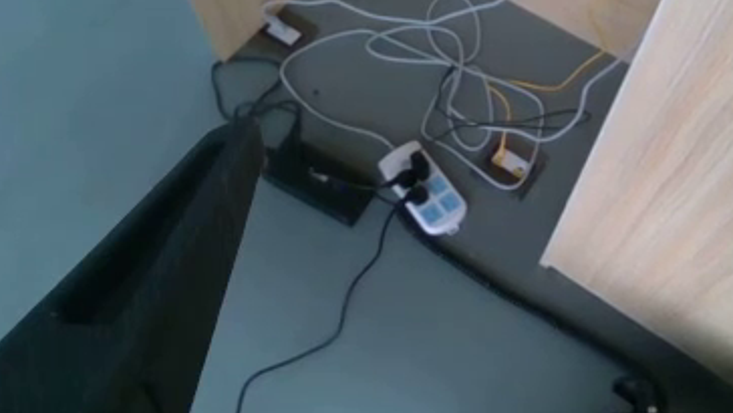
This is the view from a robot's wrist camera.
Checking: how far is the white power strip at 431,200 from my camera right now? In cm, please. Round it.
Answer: 106 cm
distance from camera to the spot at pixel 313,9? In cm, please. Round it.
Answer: 122 cm
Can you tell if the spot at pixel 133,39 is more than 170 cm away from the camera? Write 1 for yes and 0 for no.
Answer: 0
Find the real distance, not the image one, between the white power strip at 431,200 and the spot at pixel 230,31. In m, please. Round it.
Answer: 0.46 m
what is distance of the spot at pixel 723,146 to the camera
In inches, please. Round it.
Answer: 22 in
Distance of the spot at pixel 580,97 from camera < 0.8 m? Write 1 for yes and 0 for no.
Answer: 0
